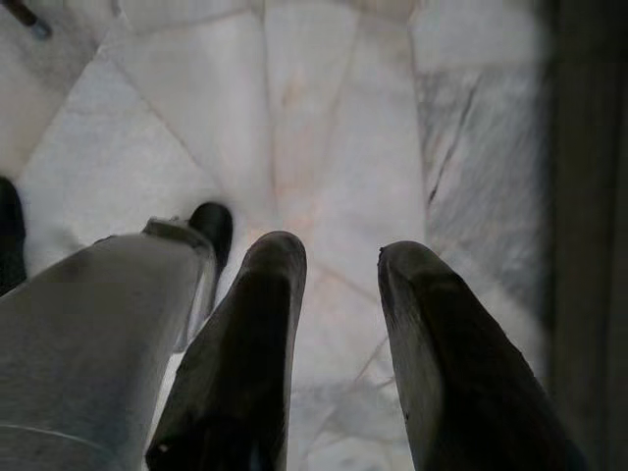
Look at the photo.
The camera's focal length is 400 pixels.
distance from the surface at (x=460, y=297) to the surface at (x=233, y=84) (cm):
62
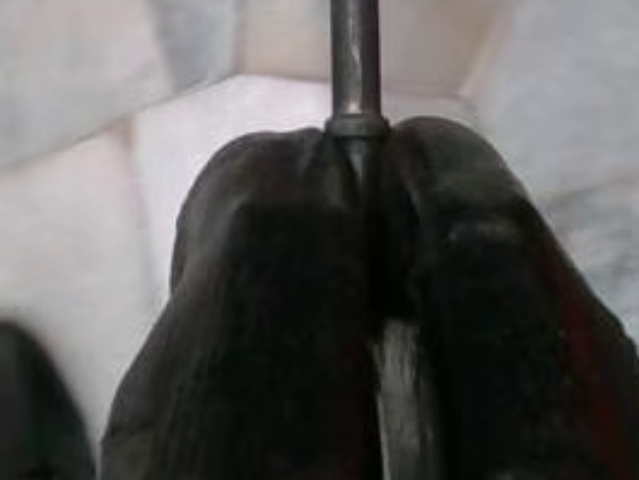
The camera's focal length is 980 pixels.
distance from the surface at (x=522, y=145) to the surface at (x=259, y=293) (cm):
61
